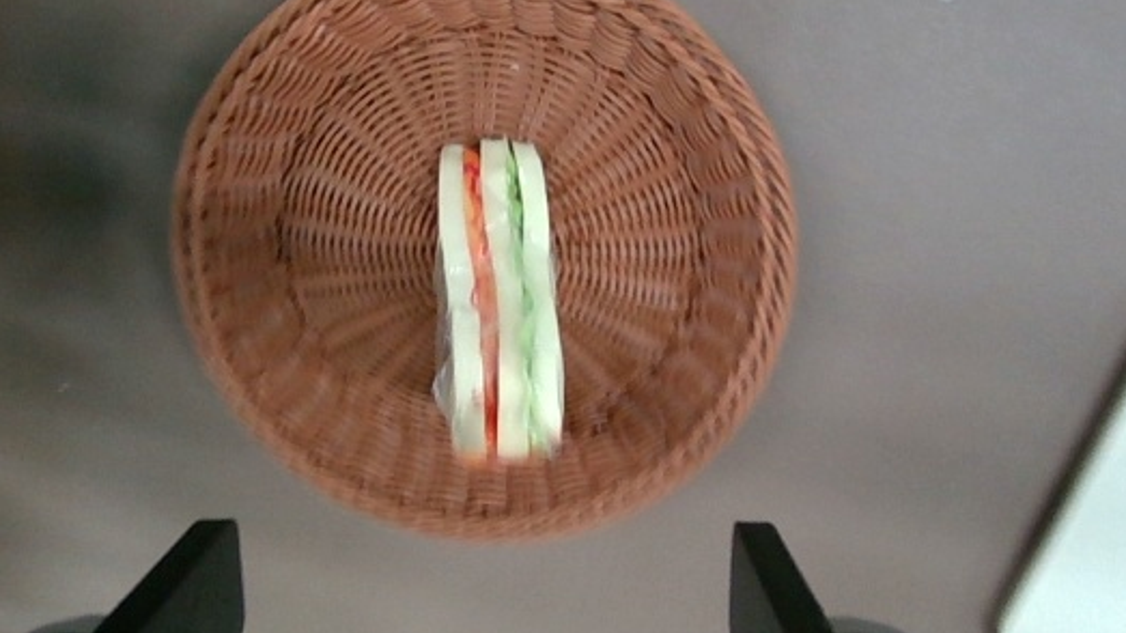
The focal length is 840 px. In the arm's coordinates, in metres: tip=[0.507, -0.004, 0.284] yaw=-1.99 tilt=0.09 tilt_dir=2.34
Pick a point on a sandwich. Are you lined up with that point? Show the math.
Sandwich: at (500, 304)
Spot straight below the gripper: (541, 258)
Gap right in the image ≈ -0.018 m
Gap up in the image ≈ -0.016 m
Image right, in the arm's axes = (cos(yaw), sin(yaw)) = (cos(-1.99), sin(-1.99)) = (-0.407, -0.913)
Image up, in the arm's axes = (-sin(yaw), cos(yaw)) = (0.913, -0.407)
Move = gap right * image right + gap up * image up = -0.018 * (-0.407, -0.913) + (-0.016) * (0.913, -0.407) = (-0.007, 0.023) m
Goal = tip + move = (0.507, -0.004) + (-0.007, 0.023) = (0.500, 0.019) m
Distance to move = sqrt((-0.007)^2 + 0.023^2) = 0.024 m
Lined up (within 0.02 m)? 0.024 >= 0.02, so no
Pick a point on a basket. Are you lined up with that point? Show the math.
Basket: at (291, 233)
Spot straight below the gripper: (541, 258)
Gap right in the image ≈ -0.135 m
Gap up in the image ≈ 0.000 m
Image right, in the arm's axes = (cos(yaw), sin(yaw)) = (cos(-1.99), sin(-1.99)) = (-0.407, -0.913)
Image up, in the arm's axes = (-sin(yaw), cos(yaw)) = (0.913, -0.407)
Move = gap right * image right + gap up * image up = -0.135 * (-0.407, -0.913) + 0.000 * (0.913, -0.407) = (0.055, 0.123) m
Goal = tip + move = (0.507, -0.004) + (0.055, 0.123) = (0.562, 0.119) m
Distance to move = sqrt(0.055^2 + 0.123^2) = 0.135 m
Lined up (within 0.02 m)? 0.135 >= 0.02, so no
